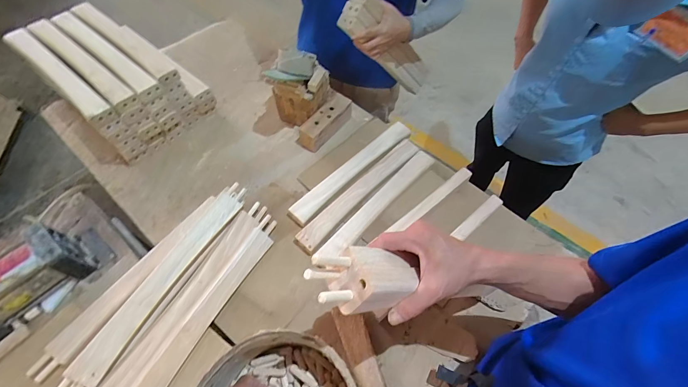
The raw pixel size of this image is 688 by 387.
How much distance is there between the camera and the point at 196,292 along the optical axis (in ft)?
1.963

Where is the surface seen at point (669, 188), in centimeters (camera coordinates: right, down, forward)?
(158.0, -2.6, 153.2)

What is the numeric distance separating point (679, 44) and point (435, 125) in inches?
51.73

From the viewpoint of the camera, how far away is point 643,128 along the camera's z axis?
71.3 centimetres

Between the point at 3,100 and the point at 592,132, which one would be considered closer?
the point at 592,132

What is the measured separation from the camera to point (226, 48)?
3.326 ft

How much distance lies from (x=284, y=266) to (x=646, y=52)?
2.631 feet

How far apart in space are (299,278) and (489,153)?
0.952 m

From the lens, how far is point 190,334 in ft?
1.850

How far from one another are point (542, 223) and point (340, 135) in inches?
48.79

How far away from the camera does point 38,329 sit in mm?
590

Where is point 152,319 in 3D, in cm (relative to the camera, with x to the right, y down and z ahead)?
(-31.6, 20.9, 54.9)

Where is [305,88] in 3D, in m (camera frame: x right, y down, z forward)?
(-0.086, -0.237, 0.739)

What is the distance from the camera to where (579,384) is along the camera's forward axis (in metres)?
0.267

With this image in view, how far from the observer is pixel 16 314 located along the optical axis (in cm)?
58.8

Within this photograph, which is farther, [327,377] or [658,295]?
[327,377]

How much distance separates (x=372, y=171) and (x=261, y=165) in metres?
0.266

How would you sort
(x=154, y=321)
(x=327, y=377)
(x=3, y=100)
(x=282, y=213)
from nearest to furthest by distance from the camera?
(x=327, y=377) → (x=154, y=321) → (x=282, y=213) → (x=3, y=100)

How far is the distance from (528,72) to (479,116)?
1062mm

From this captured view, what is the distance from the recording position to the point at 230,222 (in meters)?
0.667

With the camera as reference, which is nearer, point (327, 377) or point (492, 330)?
point (327, 377)

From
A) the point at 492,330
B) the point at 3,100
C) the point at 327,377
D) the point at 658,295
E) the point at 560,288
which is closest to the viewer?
the point at 658,295

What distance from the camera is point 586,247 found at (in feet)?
4.731
